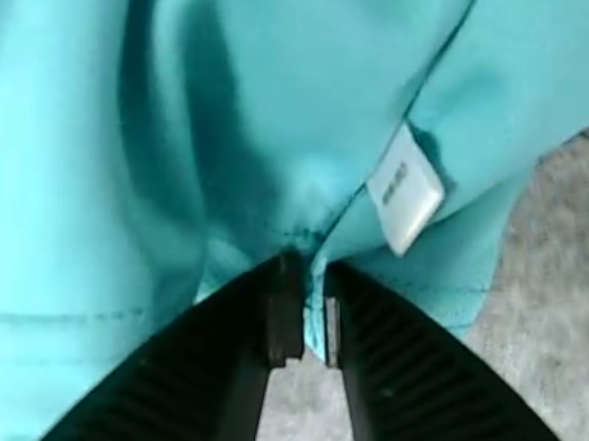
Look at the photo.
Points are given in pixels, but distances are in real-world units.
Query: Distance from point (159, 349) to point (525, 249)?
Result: The distance is about 7.1cm.
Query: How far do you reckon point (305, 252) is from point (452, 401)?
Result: They're about 4.5cm apart.
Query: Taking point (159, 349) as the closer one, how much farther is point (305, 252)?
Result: Point (305, 252) is 2.5cm farther back.
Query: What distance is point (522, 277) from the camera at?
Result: Looks like 13.7cm.
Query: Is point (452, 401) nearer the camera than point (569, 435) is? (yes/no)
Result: yes
